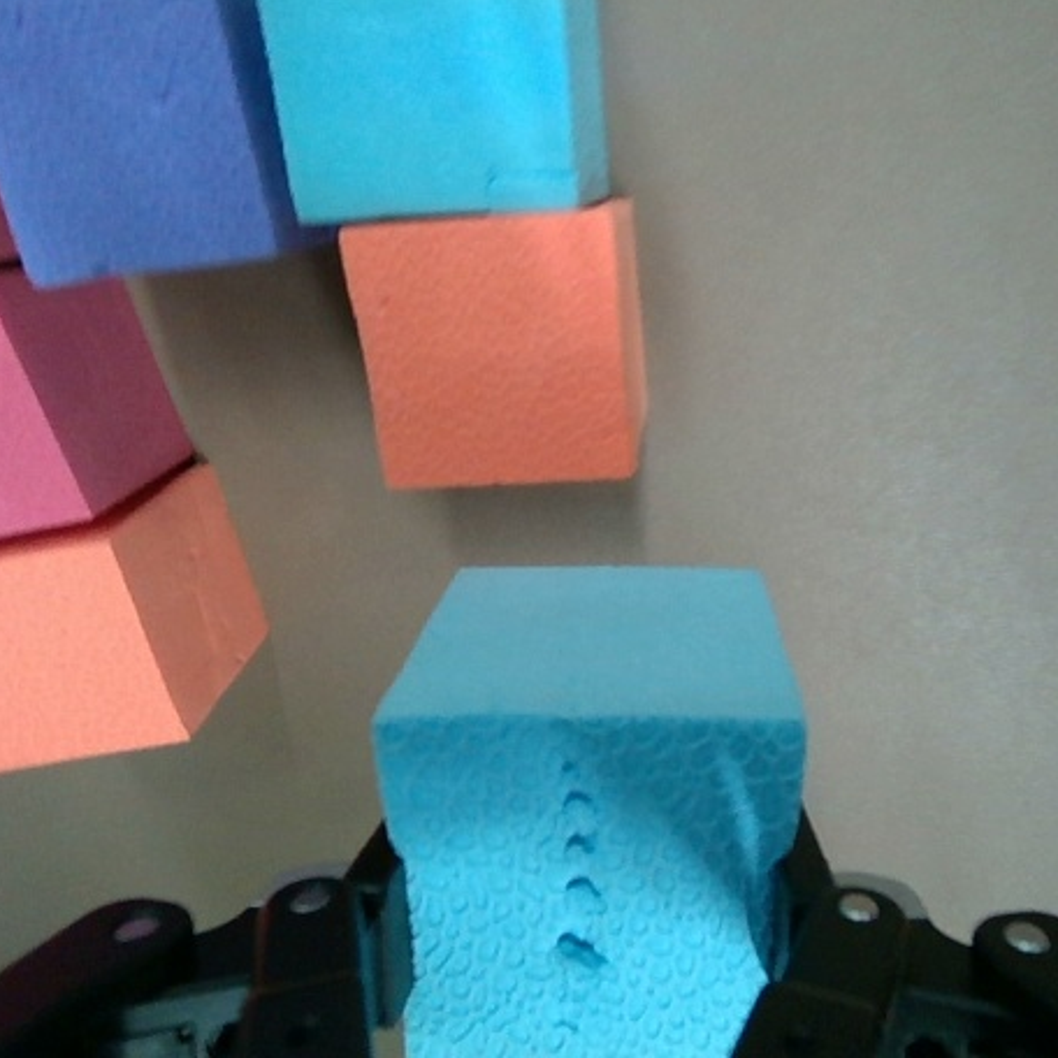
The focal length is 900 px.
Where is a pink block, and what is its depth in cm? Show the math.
Location: (42, 409)
Edges: (7, 269), (56, 524)
Size in pixels = sqrt((56 - 7)**2 + (524 - 269)**2) = 260 px
True size ~ 6.0 cm
Depth = focal length * true size / size in pixels = 900 * 6.0 / 260 = 20.8 cm
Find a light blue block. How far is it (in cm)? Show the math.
Location: (590, 727)
Edges: (386, 813), (796, 813)
Size in pixels = 796 - 386 = 410 px
True size ~ 5.7 cm
Depth = focal length * true size / size in pixels = 900 * 5.7 / 410 = 12.5 cm
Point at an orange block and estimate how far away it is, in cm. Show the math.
Location: (502, 332)
Edges: (485, 217), (511, 483)
Size in pixels = sqrt((511 - 485)**2 + (483 - 217)**2) = 267 px
True size ~ 5.8 cm
Depth = focal length * true size / size in pixels = 900 * 5.8 / 267 = 19.6 cm
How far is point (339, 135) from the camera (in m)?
0.18
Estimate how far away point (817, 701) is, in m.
0.29
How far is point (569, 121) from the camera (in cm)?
18.1
